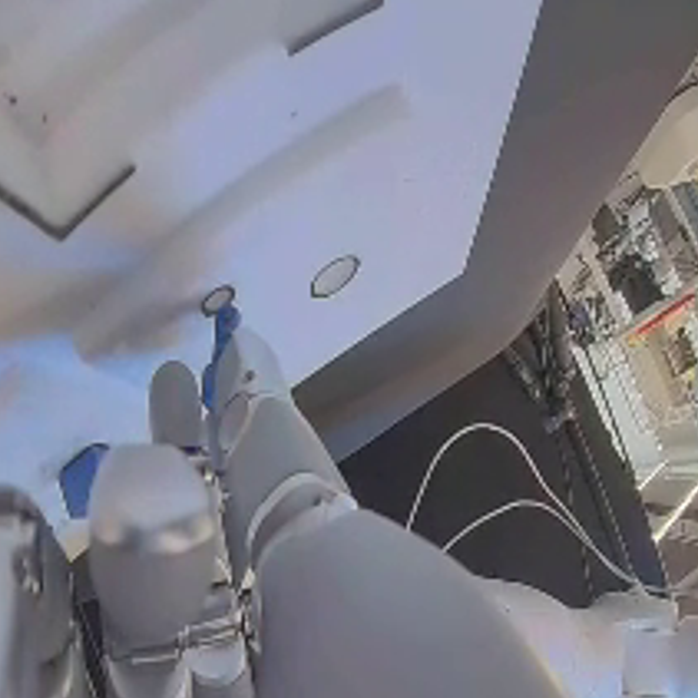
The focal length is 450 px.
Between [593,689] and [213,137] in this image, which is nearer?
[213,137]

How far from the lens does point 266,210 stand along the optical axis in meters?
0.130

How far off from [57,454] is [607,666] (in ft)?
1.455

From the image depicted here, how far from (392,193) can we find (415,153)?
0.63 inches

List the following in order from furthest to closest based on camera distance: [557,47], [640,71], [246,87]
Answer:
1. [640,71]
2. [557,47]
3. [246,87]

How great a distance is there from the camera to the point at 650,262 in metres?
2.770

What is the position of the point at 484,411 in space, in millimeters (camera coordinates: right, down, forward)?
(220, 76, 703)

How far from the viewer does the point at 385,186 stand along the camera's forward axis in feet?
0.526

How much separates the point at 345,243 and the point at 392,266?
0.047 m

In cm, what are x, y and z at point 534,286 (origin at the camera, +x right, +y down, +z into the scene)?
(18.4, -5.7, 43.5)

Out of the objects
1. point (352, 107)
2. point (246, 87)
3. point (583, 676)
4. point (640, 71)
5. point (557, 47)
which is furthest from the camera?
point (583, 676)

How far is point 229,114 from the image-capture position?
0.098 m

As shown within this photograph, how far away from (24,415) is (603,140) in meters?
0.293

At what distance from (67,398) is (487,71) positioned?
0.162m

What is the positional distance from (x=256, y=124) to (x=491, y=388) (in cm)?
67.0

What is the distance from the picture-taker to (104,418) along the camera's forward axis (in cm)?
15.8

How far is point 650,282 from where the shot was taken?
2796 millimetres

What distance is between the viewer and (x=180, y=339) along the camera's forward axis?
0.152 m

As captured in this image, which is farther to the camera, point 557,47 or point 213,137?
point 557,47

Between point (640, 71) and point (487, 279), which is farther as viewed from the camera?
point (487, 279)

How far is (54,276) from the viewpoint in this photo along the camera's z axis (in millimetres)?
99

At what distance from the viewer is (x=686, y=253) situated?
8.582 ft

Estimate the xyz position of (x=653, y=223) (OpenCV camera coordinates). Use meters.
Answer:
(2.055, -0.818, 2.705)
